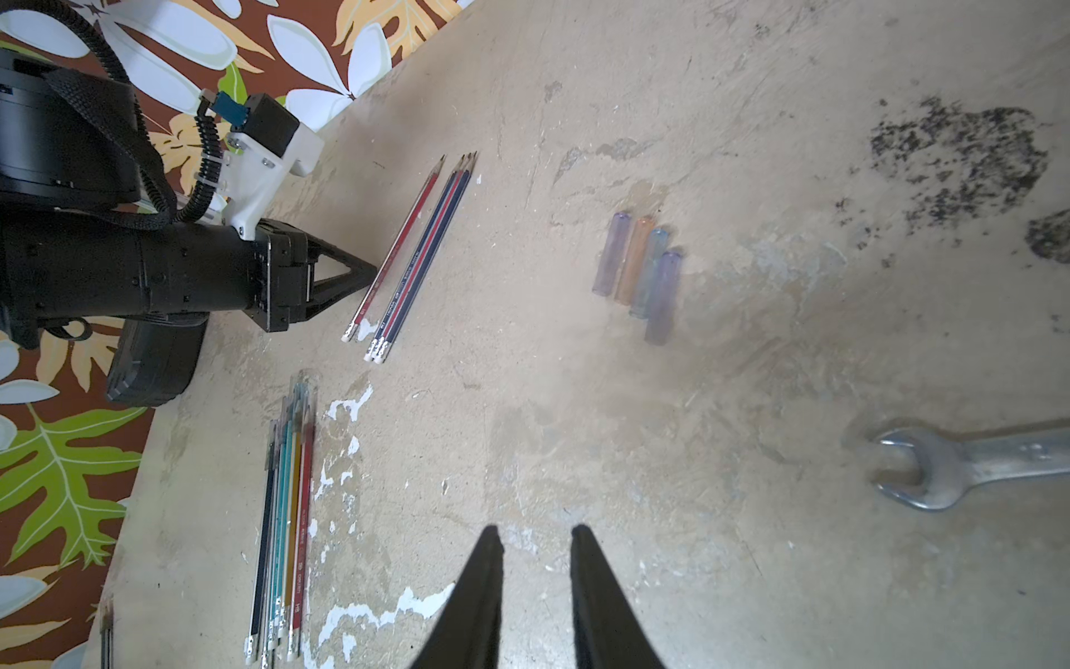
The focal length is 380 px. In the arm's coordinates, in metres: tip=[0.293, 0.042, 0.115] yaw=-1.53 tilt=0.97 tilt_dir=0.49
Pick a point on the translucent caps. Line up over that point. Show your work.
Translucent caps: at (304, 393)
Spot straight below the gripper: (654, 522)
Gap right in the picture: about -0.329 m
Gap up in the picture: about 0.095 m
Picture right, in the arm's axes = (cos(yaw), sin(yaw)) = (cos(-1.53), sin(-1.53)) = (0.041, -0.999)
Picture up, in the arm's axes = (-sin(yaw), cos(yaw)) = (0.999, 0.041)
Move = gap right * picture right + gap up * picture up = -0.329 * (0.041, -0.999) + 0.095 * (0.999, 0.041) = (0.081, 0.333) m
New position = tip + move = (0.293, 0.042) + (0.081, 0.333) = (0.374, 0.375) m
Length of the move = sqrt(0.081^2 + 0.333^2) = 0.343 m
Lined up already (within 0.02 m)? 0.343 >= 0.02, so no
